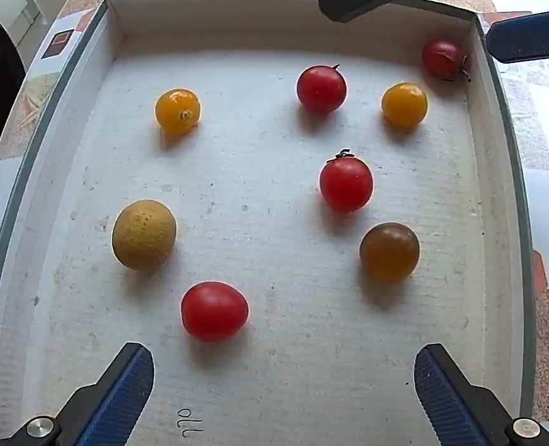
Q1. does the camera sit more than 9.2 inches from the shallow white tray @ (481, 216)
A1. nope

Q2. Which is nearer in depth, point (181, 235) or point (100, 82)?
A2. The nearer one is point (181, 235).

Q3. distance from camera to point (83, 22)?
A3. 9.0 inches or so.

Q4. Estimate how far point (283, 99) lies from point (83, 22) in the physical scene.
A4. The distance is about 6.7 inches.

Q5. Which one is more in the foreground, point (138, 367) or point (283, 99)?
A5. Point (138, 367) is nearer the lens.

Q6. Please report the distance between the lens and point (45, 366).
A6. It's roughly 5.8 inches from the lens.

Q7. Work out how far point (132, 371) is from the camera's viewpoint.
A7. The depth is 3.8 inches.

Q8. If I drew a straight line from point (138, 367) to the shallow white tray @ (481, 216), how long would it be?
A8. Around 6.1 inches, point to point.

